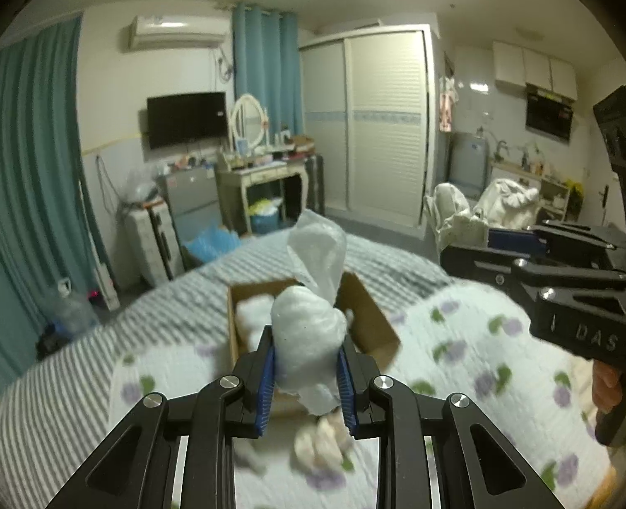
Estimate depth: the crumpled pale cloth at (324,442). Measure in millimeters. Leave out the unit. 242
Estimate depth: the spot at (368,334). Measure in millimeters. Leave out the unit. 392
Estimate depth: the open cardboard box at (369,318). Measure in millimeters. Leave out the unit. 390
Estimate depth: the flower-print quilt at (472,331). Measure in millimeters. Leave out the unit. 366
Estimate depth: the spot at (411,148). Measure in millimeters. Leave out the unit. 2004
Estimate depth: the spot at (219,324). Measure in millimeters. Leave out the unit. 440
